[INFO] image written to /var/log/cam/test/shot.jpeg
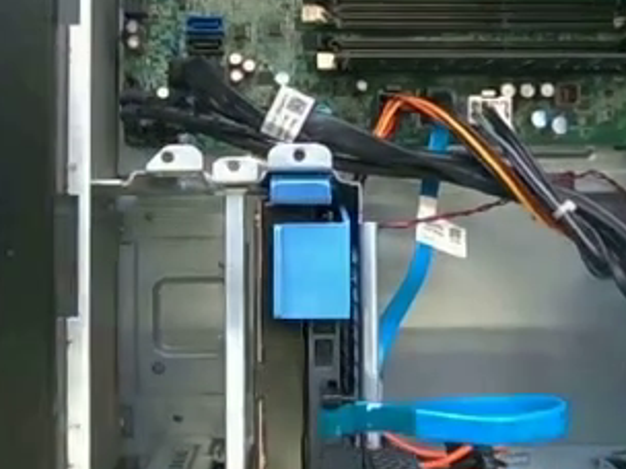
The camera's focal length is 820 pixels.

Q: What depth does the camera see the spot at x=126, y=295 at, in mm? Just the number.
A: 377
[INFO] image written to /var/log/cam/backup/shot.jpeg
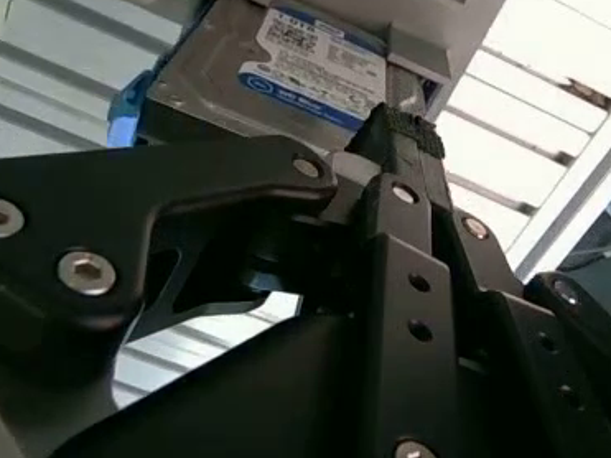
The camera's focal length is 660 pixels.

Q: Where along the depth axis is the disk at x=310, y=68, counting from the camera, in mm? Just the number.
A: 262
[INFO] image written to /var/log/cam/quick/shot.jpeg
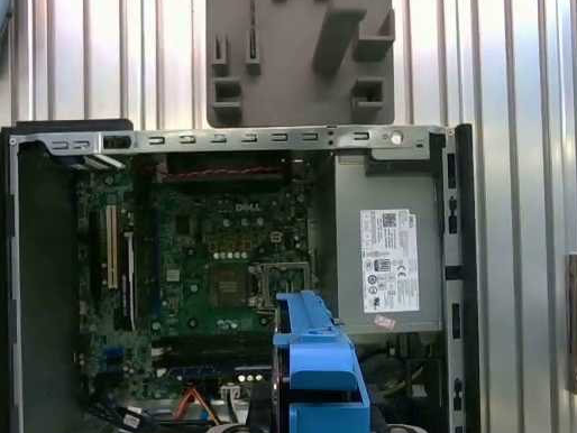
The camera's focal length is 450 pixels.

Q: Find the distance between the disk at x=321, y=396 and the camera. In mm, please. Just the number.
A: 125
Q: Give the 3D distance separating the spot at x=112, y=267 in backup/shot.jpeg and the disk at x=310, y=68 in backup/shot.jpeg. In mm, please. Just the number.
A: 198
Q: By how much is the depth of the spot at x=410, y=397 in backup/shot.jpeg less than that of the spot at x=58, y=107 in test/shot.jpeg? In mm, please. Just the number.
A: 132
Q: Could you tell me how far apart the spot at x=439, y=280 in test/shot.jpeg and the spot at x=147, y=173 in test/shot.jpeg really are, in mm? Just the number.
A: 197
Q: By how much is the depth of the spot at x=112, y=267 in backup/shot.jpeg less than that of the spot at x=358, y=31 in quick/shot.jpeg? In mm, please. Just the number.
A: 388
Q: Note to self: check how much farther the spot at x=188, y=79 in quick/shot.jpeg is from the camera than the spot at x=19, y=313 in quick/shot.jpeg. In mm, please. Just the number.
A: 184
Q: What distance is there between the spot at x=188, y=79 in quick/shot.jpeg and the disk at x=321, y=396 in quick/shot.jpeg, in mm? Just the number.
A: 441
